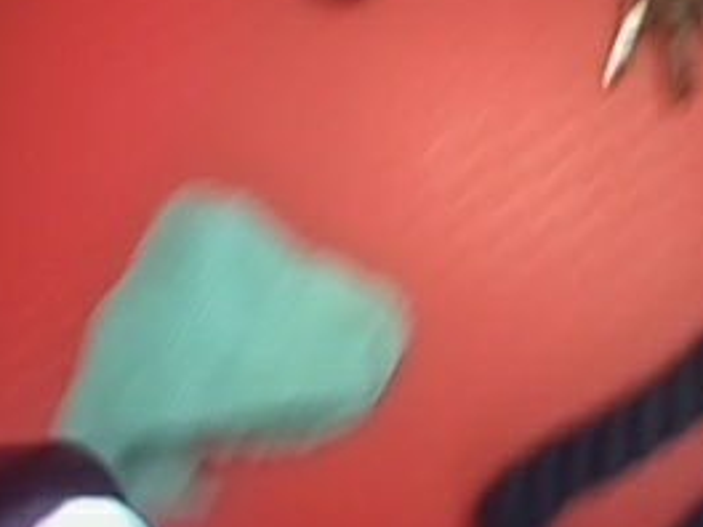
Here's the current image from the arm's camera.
### what's the real distance pixel <605, 99> to pixel <145, 192>
14 centimetres

### What is the distance between the camera and pixel <605, 99>?
26 centimetres

### 10 centimetres: is pixel <555, 211> farther than that from the camera?
yep

